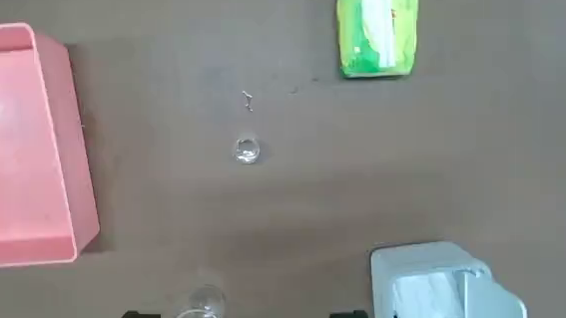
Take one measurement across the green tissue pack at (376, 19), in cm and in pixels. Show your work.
True size ~ 10.7 cm
Opposite edges: (337, 19), (416, 19)
Apparent size = 416 - 337 = 79 px
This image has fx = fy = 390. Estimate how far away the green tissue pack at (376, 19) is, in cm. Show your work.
Depth = focal length * true size / apparent size = 390 * 10.7 / 79 = 52.8 cm
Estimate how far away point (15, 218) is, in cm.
63.6
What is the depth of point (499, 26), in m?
0.575
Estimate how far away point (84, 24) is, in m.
0.573
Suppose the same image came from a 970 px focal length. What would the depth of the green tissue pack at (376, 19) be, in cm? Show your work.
Depth = focal length * true size / apparent size = 970 * 10.7 / 79 = 131.4 cm
